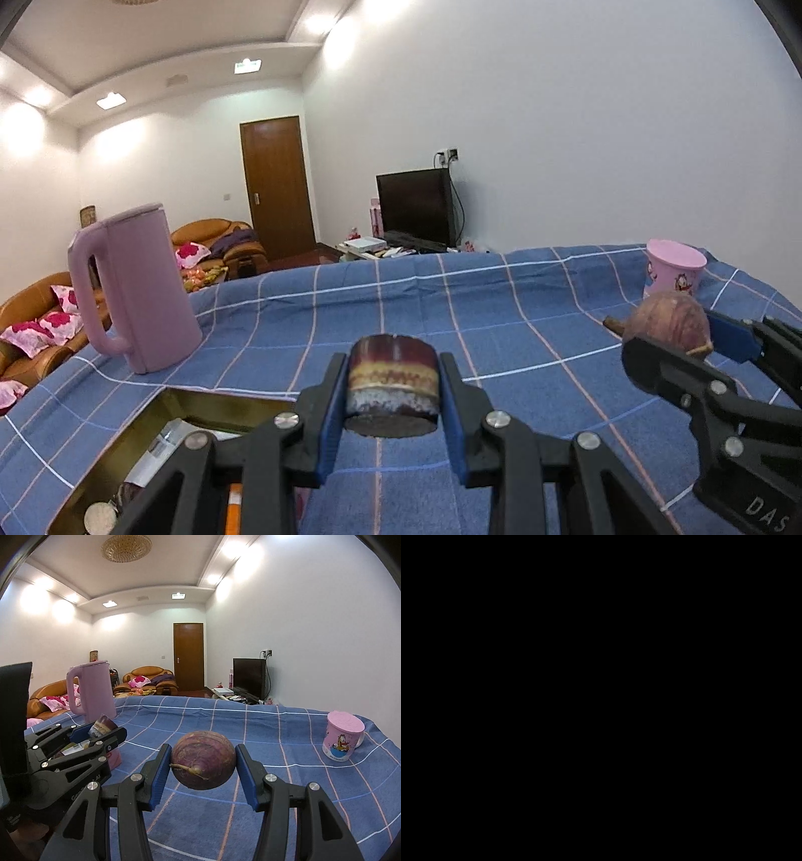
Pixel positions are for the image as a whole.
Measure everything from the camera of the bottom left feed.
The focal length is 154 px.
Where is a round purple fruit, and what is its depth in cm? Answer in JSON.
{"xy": [204, 759], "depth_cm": 9.4}
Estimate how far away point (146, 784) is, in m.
0.07
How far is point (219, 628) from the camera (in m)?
3.09
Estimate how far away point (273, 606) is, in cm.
127.9
